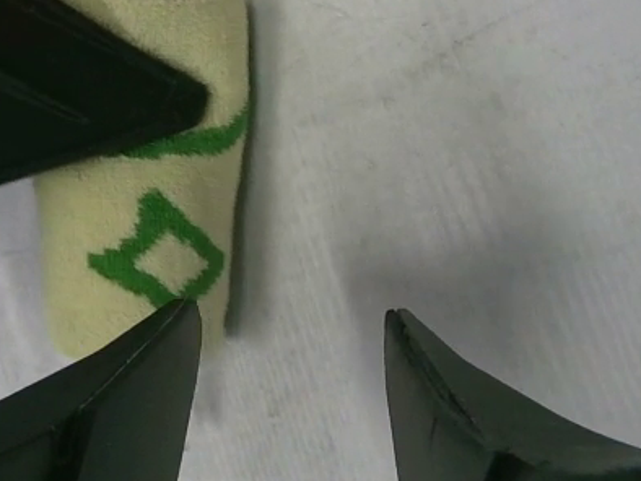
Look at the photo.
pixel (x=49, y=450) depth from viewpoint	6.9 centimetres
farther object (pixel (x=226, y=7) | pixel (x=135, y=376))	Pixel (x=226, y=7)
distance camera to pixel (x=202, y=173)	19.5 centimetres
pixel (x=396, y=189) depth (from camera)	20.3 centimetres
